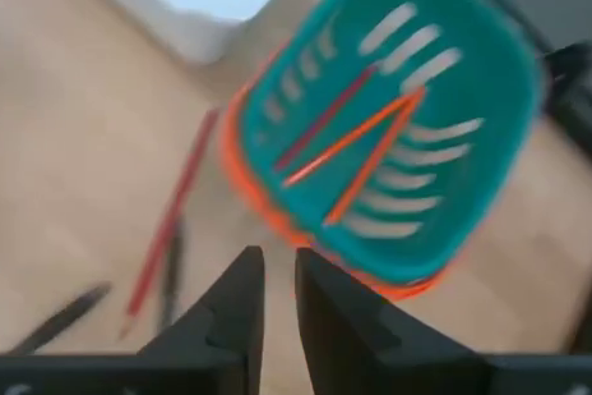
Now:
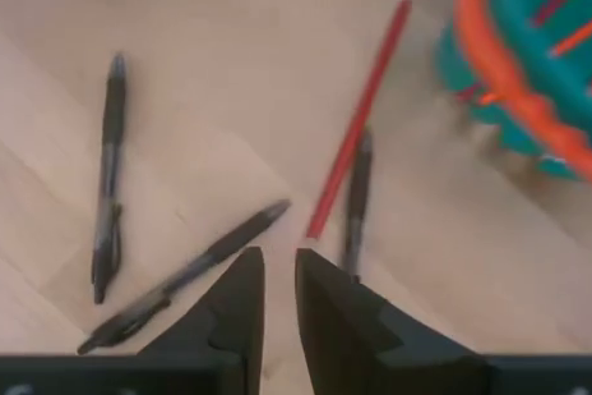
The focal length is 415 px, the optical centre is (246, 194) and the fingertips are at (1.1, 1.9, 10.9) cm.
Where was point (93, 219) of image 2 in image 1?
out of view
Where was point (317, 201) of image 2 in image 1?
[136, 282]
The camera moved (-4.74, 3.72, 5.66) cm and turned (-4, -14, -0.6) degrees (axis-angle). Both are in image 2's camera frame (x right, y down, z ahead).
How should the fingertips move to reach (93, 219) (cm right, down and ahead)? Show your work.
Same point in image 1: out of view, so can't triangulate
Depth by eye ~ 24.4 cm
Right of the camera = (x - centre x) * depth / focal length = (93 - 246) * 24.4 / 415 = -9.0 cm
Down from the camera = (y - centre y) * depth / focal length = (219 - 194) * 24.4 / 415 = 1.5 cm
From the fingertips = (right, down, depth) - fingertips = (-9.0, 1.5, 24.4) - (1.1, 1.9, 10.9) = (-10.1, -0.4, 13.5) cm
Between the fingers? no
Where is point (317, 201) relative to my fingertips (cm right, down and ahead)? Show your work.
Same point in image 1: (136, 282)
Lens distortion: small
With the camera's turn undone = (136, 282) rotated by (4, 14, 0.6) degrees = (240, 249)
Parallax in x = 240 - 317 = -77 px
Pixels from centre = 240 - 246 = -6 px
Depth = (focal length * move right - pixels from centre * move ahead) / parallax = (415 * (-4.74) - (-6) * 5.66) / (-77) = (-1967.1 - (-33.96)) / (-77) = -1933.14 / (-77) = 25.1 cm
Right of the camera = (x - centre x) * depth / focal length = (317 - 246) * 25.1 / 415 = 4.3 cm
Down from the camera = (y - centre y) * depth / focal length = (201 - 194) * 25.1 / 415 = 0.4 cm
From the fingertips = (right, down, depth) - fingertips = (4.3, 0.4, 25.1) - (1.1, 1.9, 10.9) = (3.2, -1.5, 14.2) cm
Between the fingers? no
